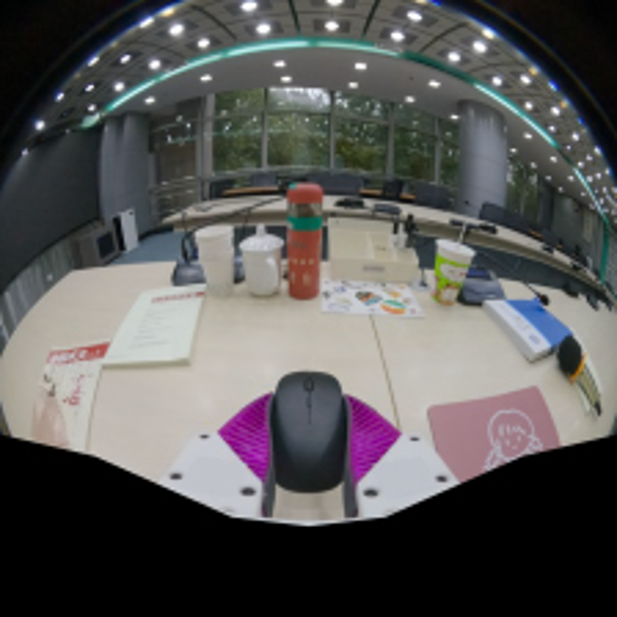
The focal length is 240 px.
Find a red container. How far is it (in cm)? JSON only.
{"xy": [304, 202], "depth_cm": 39.8}
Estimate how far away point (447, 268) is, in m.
0.427
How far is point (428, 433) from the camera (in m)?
0.231
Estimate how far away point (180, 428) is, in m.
0.230
